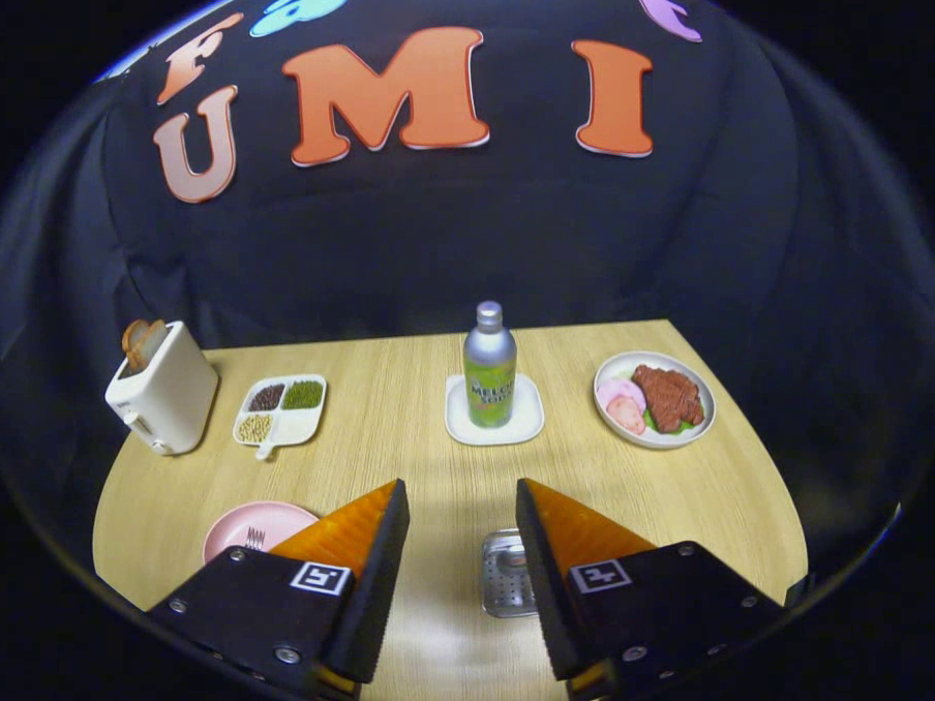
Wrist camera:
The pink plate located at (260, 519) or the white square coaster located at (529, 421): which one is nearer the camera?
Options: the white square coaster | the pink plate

the pink plate

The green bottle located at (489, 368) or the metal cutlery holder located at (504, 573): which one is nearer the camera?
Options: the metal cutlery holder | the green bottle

the metal cutlery holder

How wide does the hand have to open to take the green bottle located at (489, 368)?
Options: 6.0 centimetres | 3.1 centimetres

6.0 centimetres

